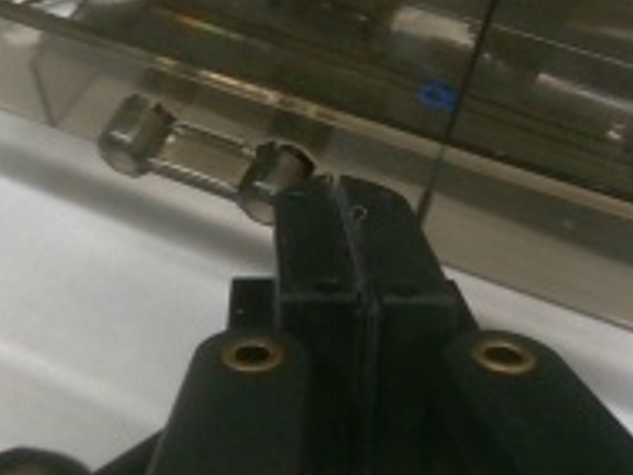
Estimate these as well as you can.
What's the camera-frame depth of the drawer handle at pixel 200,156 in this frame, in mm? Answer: 110 mm or so.
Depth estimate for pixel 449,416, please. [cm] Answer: It's 7.3 cm away.
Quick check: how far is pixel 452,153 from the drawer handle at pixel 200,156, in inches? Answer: About 1.5 in.
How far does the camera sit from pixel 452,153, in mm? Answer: 92 mm.
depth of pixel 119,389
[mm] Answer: 178 mm.
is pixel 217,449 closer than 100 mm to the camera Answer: yes
